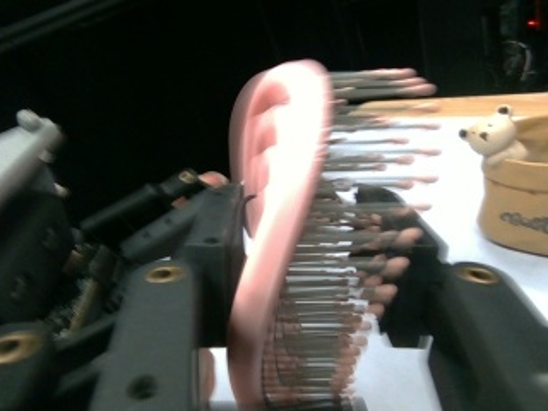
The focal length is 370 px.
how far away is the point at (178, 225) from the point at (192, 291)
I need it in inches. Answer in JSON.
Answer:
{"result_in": 3.1}
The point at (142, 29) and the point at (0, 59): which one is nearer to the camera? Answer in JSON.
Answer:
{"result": "point at (0, 59)"}
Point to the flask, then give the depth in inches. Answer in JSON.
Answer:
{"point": null, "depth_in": null}
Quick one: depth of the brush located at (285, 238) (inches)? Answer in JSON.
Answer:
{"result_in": 2.9}
